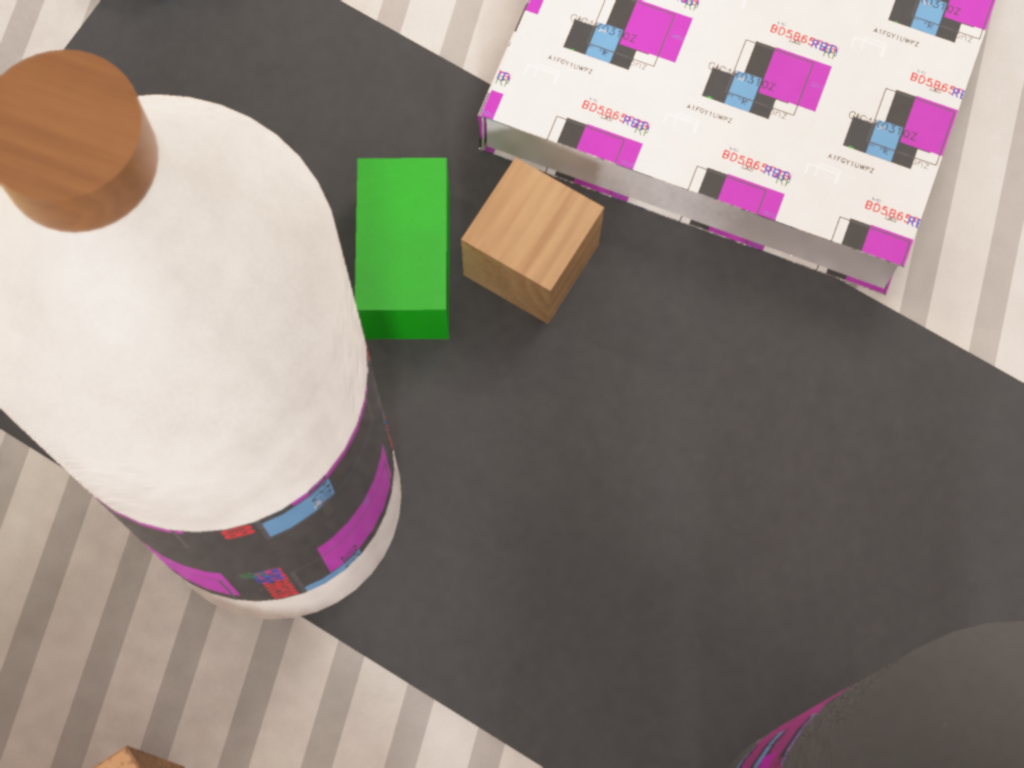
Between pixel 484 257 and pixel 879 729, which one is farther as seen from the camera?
pixel 484 257

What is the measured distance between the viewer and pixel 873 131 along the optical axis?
2.021ft

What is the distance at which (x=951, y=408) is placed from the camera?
61.9cm

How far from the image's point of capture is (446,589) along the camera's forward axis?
1.968ft

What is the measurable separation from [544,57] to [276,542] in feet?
0.760

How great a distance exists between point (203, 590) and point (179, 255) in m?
0.244

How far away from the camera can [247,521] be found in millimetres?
447

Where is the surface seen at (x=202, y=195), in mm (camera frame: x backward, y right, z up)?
(-343, -62, 38)

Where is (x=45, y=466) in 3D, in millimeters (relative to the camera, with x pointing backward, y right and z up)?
(-612, -167, -30)

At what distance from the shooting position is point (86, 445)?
371mm

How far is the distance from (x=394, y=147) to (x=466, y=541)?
154 mm

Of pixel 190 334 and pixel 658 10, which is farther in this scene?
pixel 658 10

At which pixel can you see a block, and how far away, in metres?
(531,240), 0.598 metres

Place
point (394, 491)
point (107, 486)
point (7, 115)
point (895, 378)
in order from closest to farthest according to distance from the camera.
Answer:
point (7, 115)
point (107, 486)
point (394, 491)
point (895, 378)

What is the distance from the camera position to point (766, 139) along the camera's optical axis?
615 mm

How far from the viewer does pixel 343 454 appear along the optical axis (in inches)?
17.97

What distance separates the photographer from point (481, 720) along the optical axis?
1.926 feet

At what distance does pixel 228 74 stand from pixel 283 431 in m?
0.296
